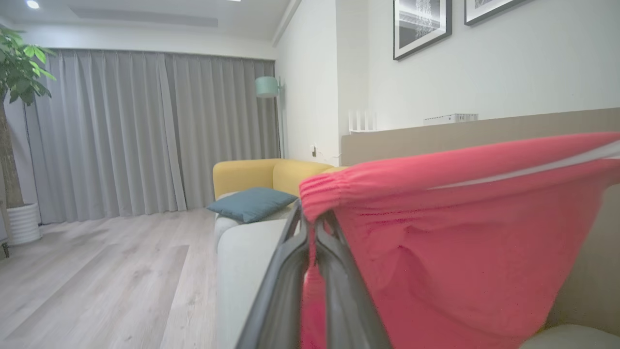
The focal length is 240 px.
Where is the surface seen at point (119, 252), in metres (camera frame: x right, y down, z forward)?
(-1.598, 0.571, 1.931)

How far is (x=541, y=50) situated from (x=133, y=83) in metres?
3.840

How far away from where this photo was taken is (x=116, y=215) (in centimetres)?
305.0

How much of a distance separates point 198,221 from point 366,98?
225.4 centimetres

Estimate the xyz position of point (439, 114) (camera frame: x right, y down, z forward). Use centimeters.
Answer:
(71.7, -39.2, 129.3)

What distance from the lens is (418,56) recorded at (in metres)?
1.393

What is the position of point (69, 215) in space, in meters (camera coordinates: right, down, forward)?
(-3.026, 0.392, 2.850)

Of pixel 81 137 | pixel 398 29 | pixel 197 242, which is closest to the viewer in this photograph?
pixel 398 29

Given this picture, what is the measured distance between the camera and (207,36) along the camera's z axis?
10.227ft

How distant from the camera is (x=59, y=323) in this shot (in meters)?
1.089

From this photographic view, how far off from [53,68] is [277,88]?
8.724ft

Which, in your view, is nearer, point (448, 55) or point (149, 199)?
point (448, 55)

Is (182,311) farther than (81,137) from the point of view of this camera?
No

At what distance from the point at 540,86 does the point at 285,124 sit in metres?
2.742

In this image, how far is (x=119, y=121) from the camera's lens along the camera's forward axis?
2.932 metres

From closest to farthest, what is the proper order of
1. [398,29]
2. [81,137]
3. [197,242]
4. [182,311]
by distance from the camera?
[182,311] < [398,29] < [197,242] < [81,137]

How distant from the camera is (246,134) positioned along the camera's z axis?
3.514 metres

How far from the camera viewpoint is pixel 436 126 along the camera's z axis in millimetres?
1017

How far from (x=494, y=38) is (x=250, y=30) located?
300.5cm

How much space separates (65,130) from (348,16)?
11.342 ft

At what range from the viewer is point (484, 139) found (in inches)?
32.38

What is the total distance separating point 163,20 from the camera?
9.028 ft
